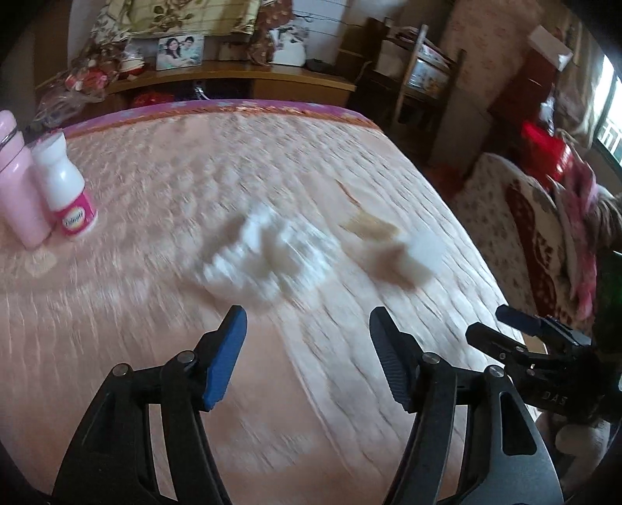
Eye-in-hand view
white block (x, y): (424, 253)
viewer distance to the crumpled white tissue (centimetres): 18.5
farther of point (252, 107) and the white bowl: no white bowl visible
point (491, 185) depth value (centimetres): 65.3
